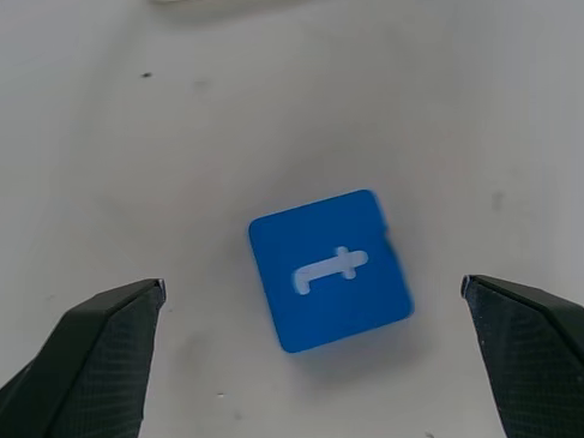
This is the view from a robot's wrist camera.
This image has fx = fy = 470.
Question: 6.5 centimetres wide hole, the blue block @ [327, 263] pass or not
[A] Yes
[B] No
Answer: A

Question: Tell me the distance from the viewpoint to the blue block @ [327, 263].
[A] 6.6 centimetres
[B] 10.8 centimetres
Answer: B

